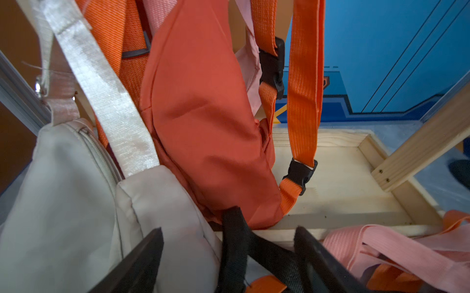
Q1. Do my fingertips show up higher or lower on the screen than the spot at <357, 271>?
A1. Higher.

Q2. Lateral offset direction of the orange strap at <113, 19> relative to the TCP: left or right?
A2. Left.

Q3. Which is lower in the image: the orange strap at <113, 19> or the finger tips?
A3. The finger tips.

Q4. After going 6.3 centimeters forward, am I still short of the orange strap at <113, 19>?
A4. Yes.

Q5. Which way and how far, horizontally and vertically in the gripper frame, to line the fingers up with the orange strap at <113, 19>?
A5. 8.9 centimeters to the left, 11.1 centimeters up.

